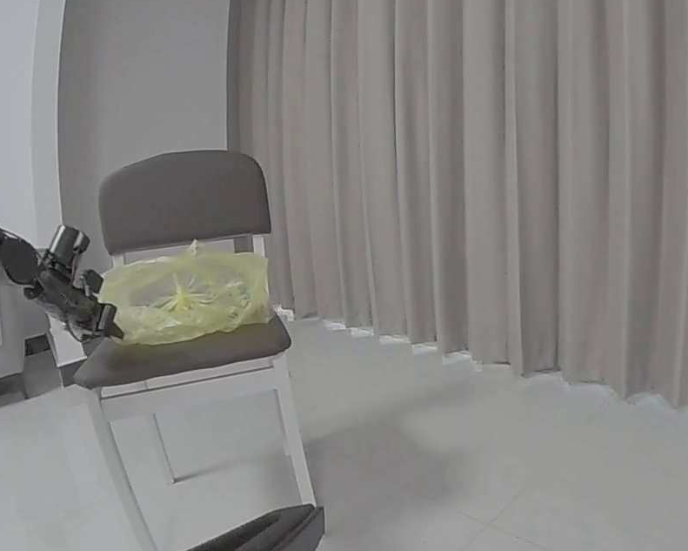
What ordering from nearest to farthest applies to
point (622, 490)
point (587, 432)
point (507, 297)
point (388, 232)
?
1. point (622, 490)
2. point (587, 432)
3. point (507, 297)
4. point (388, 232)

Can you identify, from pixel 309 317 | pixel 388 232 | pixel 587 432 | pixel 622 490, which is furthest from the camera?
pixel 309 317

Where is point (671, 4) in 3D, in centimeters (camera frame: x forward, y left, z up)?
(90.6, -82.7, 77.8)

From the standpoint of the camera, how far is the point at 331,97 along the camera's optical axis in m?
2.154

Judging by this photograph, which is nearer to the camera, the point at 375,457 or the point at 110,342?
the point at 110,342

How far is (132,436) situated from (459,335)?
1.238m

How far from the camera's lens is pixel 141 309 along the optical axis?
83.6 centimetres

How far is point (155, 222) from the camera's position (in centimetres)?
106.9

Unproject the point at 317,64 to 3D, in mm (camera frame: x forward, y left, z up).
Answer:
(2249, 182, 1040)

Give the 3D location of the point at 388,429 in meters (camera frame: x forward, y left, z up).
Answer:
(1.304, -0.113, -0.447)

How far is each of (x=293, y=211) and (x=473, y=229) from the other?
4.017 feet

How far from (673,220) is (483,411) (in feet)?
2.629

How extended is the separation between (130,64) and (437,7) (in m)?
1.999

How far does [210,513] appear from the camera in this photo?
41.44 inches

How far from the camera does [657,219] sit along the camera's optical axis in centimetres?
105.1

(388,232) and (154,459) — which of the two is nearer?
(154,459)

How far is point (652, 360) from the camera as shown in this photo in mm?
1105

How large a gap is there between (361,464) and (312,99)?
5.845ft

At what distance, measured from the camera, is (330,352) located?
6.799 feet

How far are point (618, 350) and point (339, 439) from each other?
2.852ft

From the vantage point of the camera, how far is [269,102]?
2.639 metres

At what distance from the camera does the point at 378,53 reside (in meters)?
1.905

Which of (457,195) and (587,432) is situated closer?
(587,432)
